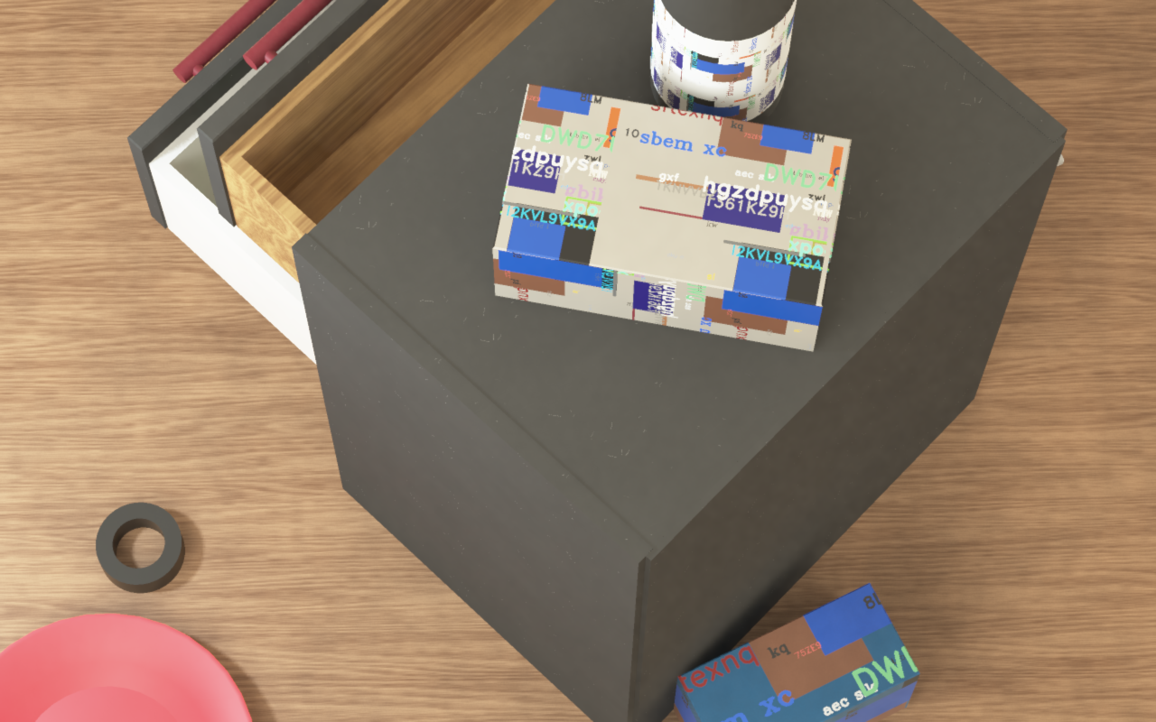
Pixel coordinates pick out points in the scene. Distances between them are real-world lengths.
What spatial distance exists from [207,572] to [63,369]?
0.164 meters

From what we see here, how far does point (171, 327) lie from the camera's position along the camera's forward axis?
205.3cm

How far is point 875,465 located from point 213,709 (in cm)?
42.4

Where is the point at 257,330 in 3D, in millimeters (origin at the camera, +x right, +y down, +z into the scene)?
(-203, -19, 2052)

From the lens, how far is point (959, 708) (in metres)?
1.969

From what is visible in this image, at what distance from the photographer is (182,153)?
1841 millimetres

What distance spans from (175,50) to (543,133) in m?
0.588

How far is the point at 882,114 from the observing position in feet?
5.472

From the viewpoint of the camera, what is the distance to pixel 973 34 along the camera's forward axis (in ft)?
6.971

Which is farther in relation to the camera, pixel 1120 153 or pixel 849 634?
pixel 1120 153

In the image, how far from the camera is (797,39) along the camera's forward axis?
5.519 ft

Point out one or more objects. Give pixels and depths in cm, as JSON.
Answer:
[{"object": "box", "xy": [669, 217], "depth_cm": 157.8}]

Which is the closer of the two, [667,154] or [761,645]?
[667,154]

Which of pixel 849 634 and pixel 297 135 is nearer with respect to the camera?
pixel 297 135

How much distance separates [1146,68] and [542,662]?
568mm

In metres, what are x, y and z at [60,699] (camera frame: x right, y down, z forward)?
(-0.314, 0.206, 1.965)

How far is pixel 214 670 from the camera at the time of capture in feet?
6.409

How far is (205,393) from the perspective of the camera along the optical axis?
203.7cm
